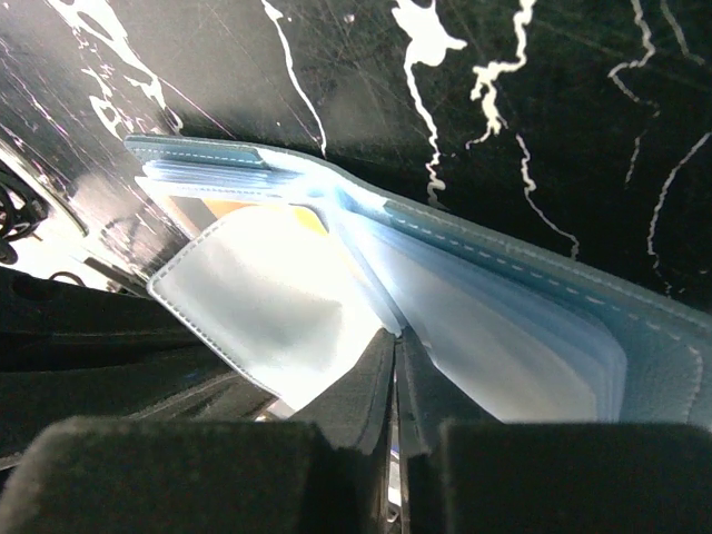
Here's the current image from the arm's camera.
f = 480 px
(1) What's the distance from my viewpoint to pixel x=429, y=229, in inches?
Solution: That's 3.7 in.
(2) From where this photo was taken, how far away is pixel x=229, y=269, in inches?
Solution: Approximately 5.4 in.
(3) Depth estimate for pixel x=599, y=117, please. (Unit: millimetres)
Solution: Looks like 59 mm.
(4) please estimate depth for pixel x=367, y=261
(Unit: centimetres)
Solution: Around 11.7 cm.
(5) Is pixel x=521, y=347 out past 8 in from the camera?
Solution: No
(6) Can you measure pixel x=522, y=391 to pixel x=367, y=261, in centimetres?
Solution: Around 4.7 cm, point to point.
